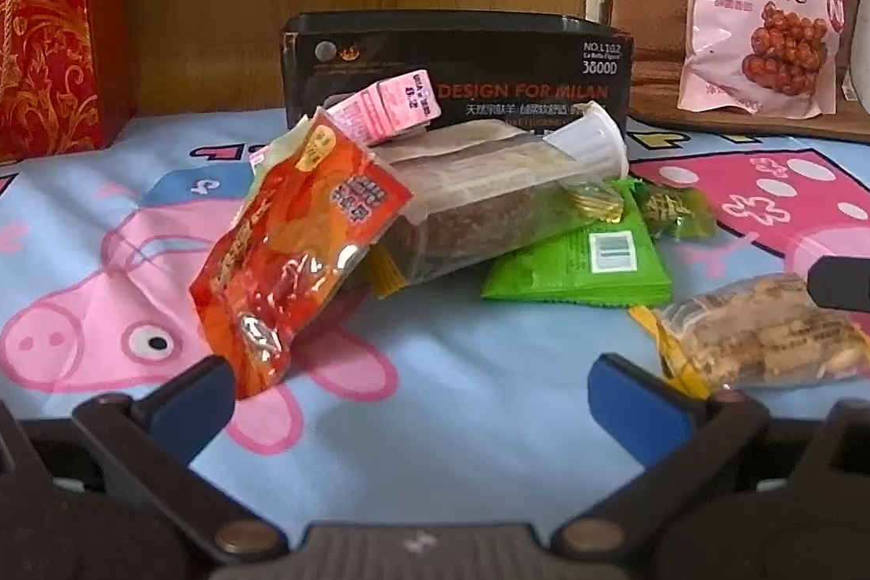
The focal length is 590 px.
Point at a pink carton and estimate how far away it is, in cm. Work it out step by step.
Location: (396, 101)
Edge pixels: (369, 84), (390, 138)
Span in pixels = sqrt((390 - 369)**2 + (138 - 84)**2) = 58 px
Actual span ~ 2.3 cm
Depth = focal length * actual span / span in pixels = 590 * 2.3 / 58 = 23.4 cm
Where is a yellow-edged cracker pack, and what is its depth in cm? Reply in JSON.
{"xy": [757, 333], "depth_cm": 17.4}
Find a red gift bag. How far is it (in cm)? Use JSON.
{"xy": [12, 31], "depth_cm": 32.9}
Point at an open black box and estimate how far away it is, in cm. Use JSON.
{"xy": [460, 71], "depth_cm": 30.9}
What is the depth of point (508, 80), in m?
0.317
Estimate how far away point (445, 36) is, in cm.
30.1
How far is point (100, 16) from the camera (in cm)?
36.4
